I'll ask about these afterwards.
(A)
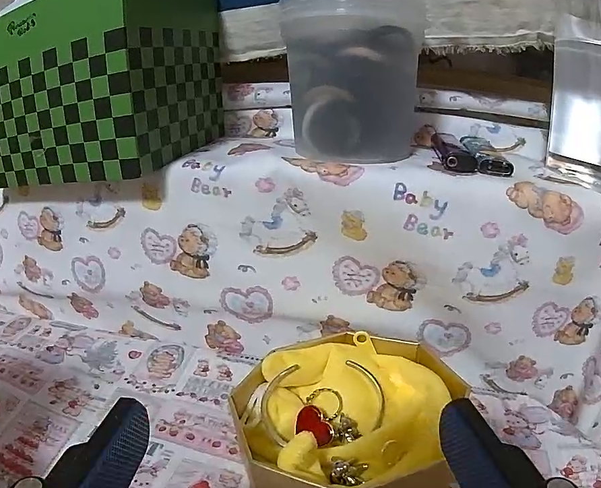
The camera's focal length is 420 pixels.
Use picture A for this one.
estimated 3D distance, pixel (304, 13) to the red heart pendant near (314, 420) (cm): 23.0
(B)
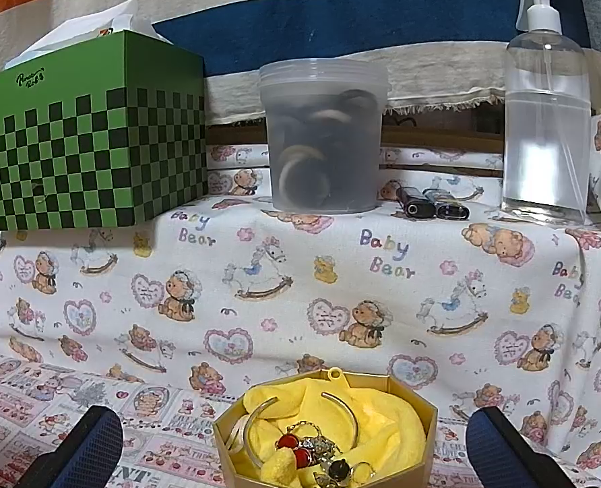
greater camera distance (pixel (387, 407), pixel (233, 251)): pixel (233, 251)
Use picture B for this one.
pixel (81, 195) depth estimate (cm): 26.0
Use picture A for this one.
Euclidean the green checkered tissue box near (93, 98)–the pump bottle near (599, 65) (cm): 32.4
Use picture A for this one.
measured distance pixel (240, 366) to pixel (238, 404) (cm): 7.4
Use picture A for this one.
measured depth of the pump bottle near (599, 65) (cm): 20.5
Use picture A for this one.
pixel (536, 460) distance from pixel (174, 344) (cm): 27.1
